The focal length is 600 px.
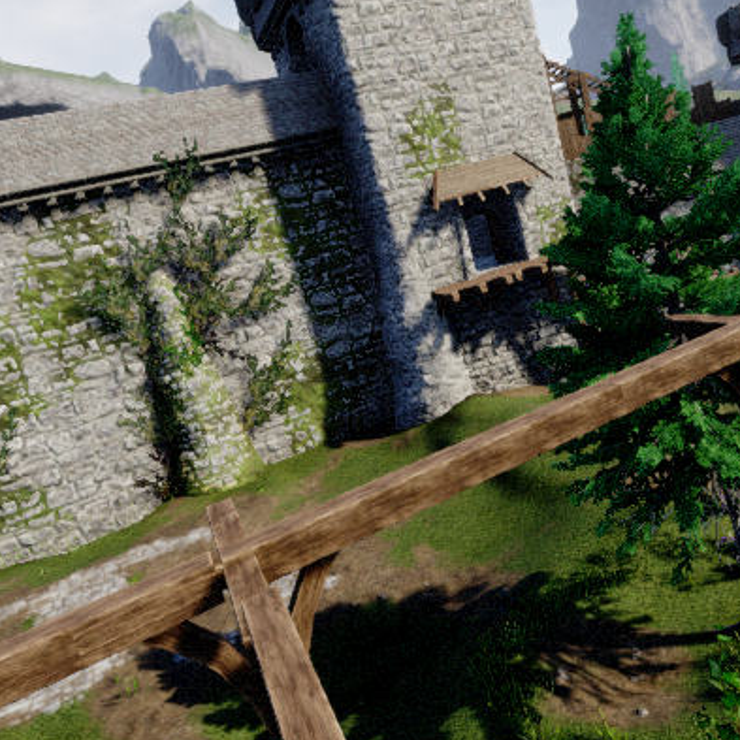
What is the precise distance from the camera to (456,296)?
24386 millimetres

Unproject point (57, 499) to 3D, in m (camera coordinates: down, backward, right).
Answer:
(5.05, -25.22, -12.36)

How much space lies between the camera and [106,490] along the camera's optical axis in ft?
84.6

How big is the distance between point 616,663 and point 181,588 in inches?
401

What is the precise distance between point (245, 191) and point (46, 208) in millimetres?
7614

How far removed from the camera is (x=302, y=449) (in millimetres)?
28429

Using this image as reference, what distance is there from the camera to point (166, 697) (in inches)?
590

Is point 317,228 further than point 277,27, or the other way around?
point 277,27

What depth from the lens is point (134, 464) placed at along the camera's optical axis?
26019 mm

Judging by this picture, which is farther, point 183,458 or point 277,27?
point 277,27

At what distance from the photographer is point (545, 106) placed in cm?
2708

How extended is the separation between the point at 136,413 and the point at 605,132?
2197 centimetres

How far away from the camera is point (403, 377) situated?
89.0 feet

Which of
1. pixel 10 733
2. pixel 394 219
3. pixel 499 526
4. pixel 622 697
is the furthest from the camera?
pixel 394 219

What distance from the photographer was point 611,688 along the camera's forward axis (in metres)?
11.2

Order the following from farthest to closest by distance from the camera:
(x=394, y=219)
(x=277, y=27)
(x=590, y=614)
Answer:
(x=277, y=27) → (x=394, y=219) → (x=590, y=614)

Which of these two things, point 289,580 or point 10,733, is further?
point 289,580

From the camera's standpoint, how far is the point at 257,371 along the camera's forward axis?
2689 centimetres

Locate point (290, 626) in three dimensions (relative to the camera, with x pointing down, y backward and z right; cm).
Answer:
(151, -375, -46)

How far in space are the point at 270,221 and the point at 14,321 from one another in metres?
10.6

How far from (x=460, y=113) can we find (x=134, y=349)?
17148mm

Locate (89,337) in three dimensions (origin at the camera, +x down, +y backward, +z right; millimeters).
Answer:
(-1374, -24735, -11143)

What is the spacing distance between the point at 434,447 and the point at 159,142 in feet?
54.5
